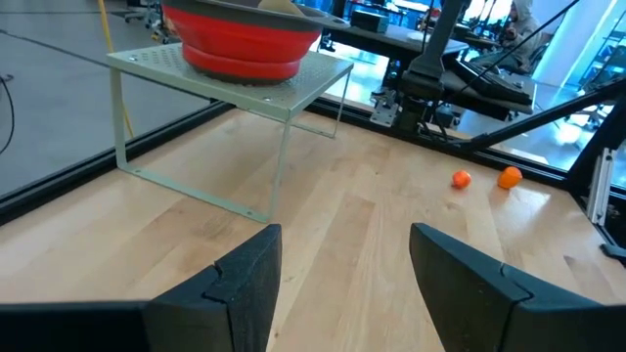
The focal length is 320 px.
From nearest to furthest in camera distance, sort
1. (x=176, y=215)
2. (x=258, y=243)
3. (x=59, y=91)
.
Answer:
(x=258, y=243), (x=176, y=215), (x=59, y=91)

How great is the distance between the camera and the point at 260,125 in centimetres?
62.5

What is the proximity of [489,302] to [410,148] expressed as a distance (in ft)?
2.09

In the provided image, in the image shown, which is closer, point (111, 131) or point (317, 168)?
point (317, 168)

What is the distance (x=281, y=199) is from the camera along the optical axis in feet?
1.43

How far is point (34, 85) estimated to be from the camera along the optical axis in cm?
240.8

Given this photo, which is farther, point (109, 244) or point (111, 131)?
point (111, 131)

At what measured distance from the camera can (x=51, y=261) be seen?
0.29 meters

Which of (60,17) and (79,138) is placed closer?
(79,138)

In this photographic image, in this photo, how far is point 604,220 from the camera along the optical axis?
1.817 ft

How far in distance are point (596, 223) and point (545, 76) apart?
5124mm

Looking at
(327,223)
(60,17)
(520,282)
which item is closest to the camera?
(520,282)

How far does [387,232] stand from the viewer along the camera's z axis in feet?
1.38

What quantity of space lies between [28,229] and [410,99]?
0.67m

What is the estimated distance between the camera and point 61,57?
2983mm

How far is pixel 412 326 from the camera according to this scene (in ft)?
1.00

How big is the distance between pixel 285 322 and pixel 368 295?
3.67 inches

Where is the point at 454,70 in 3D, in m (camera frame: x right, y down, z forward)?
(0.477, -0.373, 1.082)

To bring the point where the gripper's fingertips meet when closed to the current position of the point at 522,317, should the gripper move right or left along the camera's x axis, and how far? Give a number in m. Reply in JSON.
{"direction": "right", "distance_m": 0.027}

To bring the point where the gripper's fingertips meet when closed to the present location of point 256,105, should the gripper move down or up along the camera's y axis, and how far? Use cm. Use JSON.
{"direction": "up", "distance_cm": 9.4}

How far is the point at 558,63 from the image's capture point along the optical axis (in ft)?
14.42

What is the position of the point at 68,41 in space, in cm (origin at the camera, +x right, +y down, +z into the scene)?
(-267.5, -149.6, 339.9)

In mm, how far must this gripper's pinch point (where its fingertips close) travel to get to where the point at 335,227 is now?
303

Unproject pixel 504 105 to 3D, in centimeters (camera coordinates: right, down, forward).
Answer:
(56.4, -22.2, 93.9)

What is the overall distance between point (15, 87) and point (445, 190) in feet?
10.17

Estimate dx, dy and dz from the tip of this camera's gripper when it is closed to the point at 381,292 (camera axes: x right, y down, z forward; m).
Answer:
(0.060, 0.101, 0.224)

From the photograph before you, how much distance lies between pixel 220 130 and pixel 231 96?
26.5 cm
